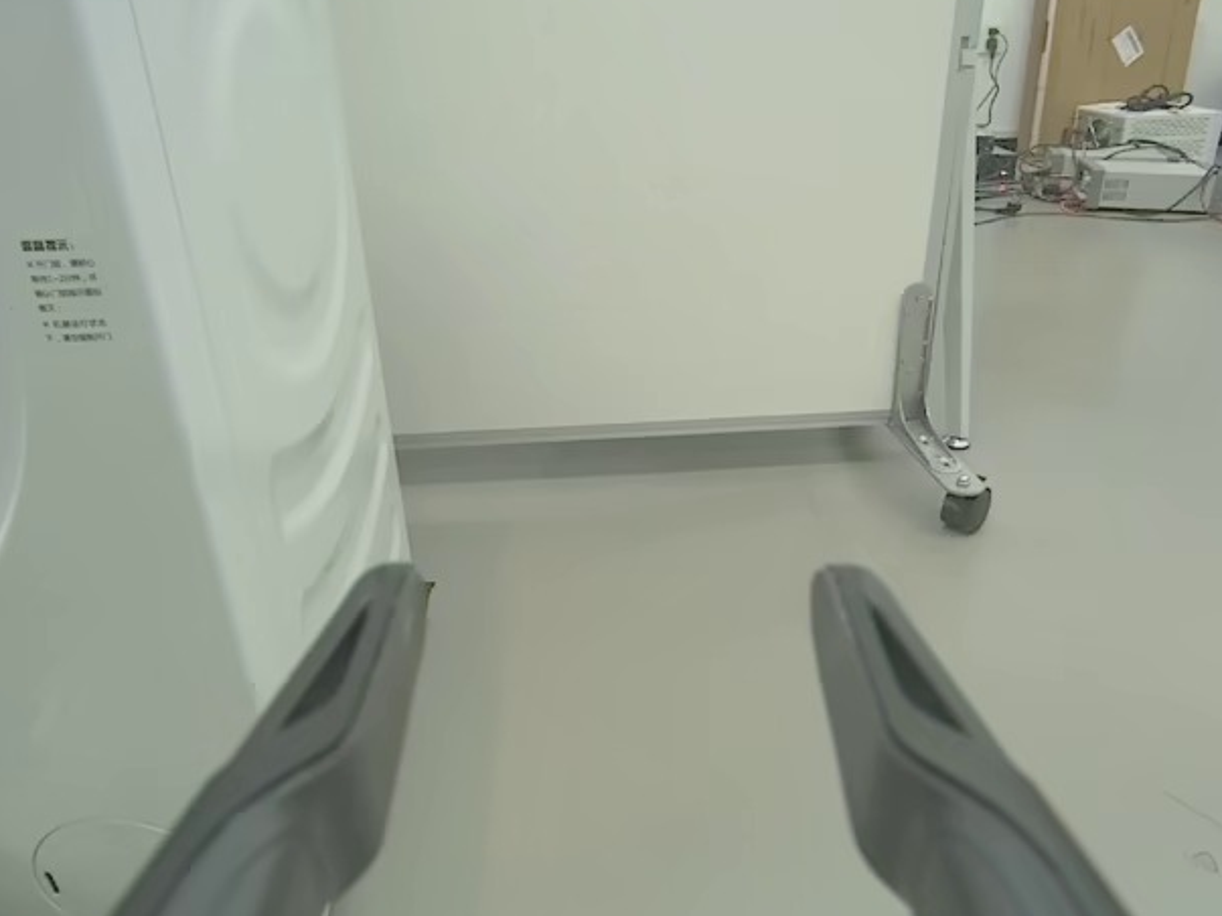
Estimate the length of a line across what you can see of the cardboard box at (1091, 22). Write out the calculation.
Actual size: about 45.9 cm
Edges: (1034, 15), (1192, 36)
Apparent size = sqrt((1192 - 1034)^2 + (36 - 15)^2) = 159 px
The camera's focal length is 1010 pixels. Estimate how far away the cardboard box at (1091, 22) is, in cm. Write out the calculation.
Depth = focal length * actual size / apparent size = 1010 * 45.9 / 159 = 291.6 cm
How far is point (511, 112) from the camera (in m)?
0.984
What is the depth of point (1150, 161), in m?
2.389
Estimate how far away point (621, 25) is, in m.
0.949
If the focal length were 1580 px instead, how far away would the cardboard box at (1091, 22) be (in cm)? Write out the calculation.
Depth = focal length * actual size / apparent size = 1580 * 45.9 / 159 = 456.1 cm
